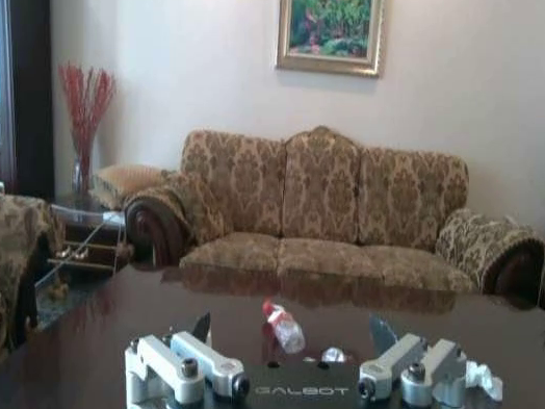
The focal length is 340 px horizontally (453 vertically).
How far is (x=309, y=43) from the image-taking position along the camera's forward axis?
2713 millimetres

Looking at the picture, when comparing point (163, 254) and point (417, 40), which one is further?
point (417, 40)

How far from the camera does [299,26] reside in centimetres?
269.1

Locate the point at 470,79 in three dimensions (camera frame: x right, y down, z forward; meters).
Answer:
(1.577, -0.746, 2.688)

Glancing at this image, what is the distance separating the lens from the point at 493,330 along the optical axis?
116.3 centimetres

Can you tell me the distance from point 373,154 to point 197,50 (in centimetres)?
152.8

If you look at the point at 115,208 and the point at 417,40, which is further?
the point at 417,40

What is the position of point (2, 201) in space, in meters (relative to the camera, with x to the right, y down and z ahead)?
(-1.149, -0.009, 1.426)

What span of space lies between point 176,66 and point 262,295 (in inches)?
77.89

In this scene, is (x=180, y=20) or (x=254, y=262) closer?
(x=254, y=262)

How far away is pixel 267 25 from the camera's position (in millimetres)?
2704

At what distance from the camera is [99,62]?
2.771 metres

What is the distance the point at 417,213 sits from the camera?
240.8 centimetres

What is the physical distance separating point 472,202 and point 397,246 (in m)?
0.853

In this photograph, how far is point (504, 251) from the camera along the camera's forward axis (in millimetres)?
1785

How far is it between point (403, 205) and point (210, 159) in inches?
55.71

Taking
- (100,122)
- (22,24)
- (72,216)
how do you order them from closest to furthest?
(72,216) < (22,24) < (100,122)

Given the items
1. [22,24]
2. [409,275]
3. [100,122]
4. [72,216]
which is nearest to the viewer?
[409,275]

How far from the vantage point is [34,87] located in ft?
8.511

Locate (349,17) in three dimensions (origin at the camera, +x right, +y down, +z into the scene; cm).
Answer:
(60.7, -110.8, 267.2)

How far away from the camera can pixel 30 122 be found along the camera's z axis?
2.565m

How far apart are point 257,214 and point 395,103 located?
1.322m

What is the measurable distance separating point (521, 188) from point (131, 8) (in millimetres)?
3339
